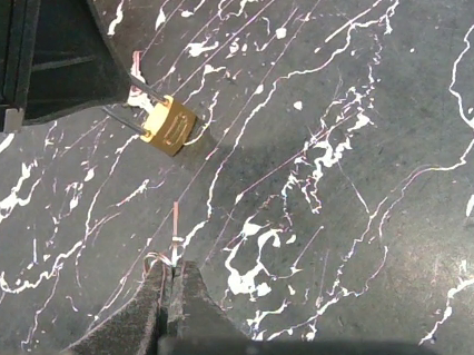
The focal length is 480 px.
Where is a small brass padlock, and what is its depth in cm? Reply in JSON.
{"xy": [170, 120], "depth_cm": 27.9}
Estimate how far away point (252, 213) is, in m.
0.269
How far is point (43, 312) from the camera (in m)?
0.323
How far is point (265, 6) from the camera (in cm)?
29.2
